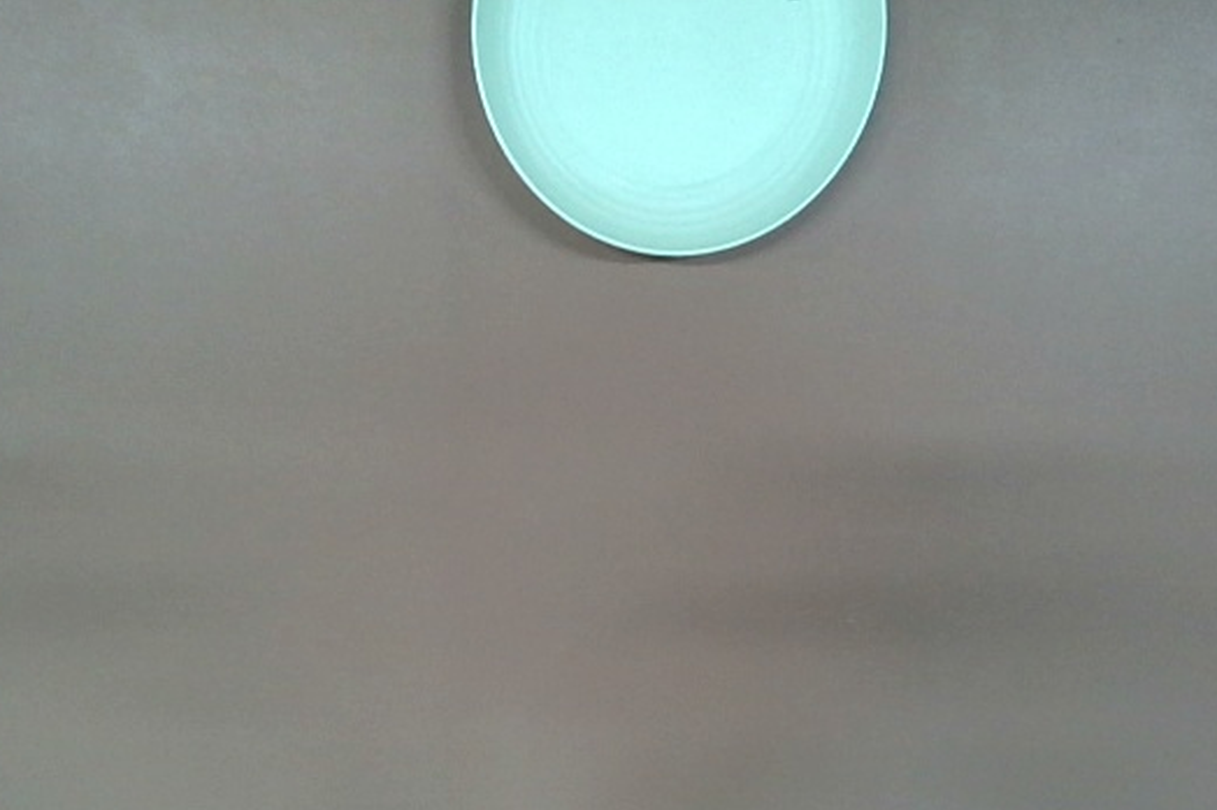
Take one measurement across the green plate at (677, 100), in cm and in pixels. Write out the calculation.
True size ~ 21.7 cm
Edges: (486, 107), (869, 107)
Size in pixels = 869 - 486 = 383 px
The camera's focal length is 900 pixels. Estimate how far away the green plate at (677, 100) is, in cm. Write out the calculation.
Distance = focal length * true size / size in pixels = 900 * 21.7 / 383 = 51.0 cm
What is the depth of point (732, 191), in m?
0.53
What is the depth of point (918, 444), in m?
0.58
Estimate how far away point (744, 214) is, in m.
0.53
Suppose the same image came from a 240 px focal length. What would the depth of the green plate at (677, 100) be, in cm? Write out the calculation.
Distance = focal length * true size / size in pixels = 240 * 21.7 / 383 = 13.6 cm
